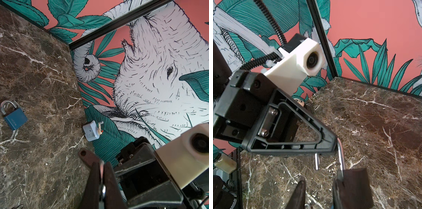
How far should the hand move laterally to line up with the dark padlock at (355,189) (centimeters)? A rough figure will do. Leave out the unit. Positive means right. 3
